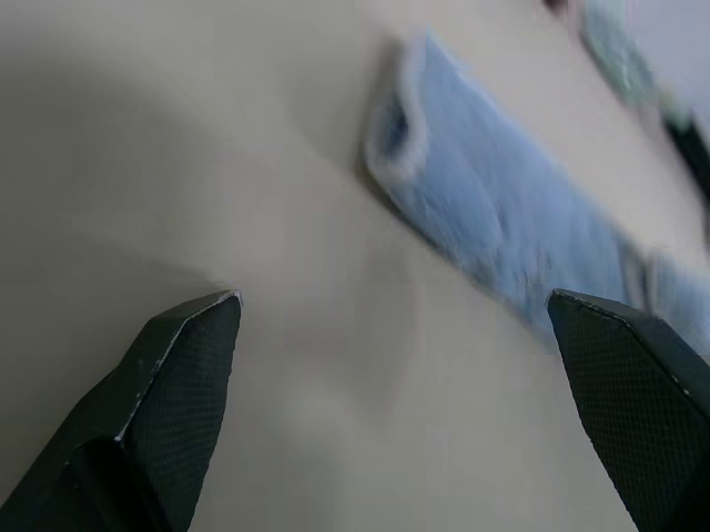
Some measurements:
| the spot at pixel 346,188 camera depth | 13.6 cm. |
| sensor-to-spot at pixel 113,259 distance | 8.5 cm. |
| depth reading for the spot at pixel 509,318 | 17.1 cm. |
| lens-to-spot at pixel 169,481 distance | 6.4 cm. |
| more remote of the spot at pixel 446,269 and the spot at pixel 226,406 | The spot at pixel 446,269. |
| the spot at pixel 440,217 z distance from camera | 15.8 cm. |
